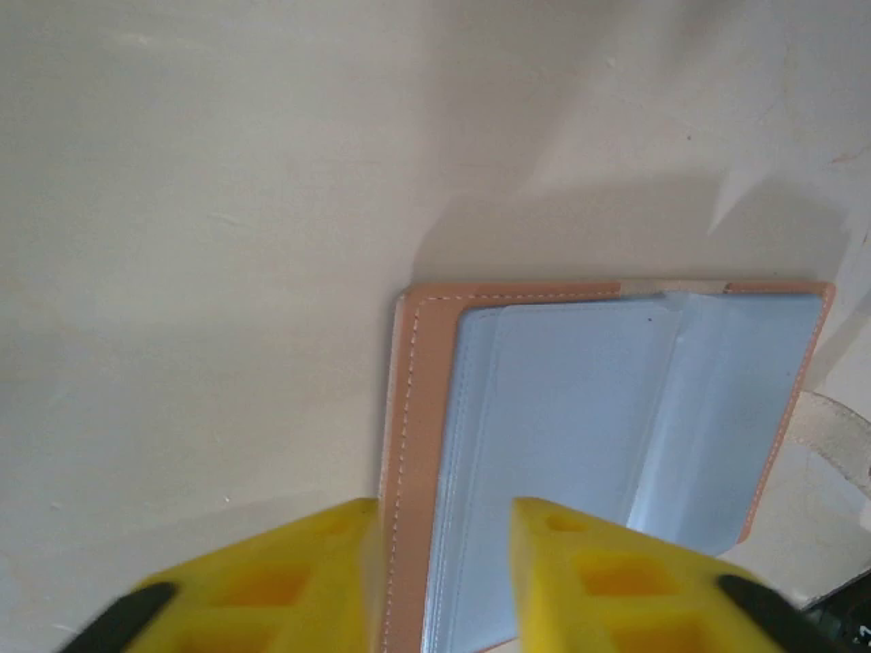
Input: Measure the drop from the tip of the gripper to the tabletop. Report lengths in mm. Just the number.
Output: 27
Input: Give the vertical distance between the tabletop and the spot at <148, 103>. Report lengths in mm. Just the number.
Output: 0
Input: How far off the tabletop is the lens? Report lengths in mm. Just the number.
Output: 93
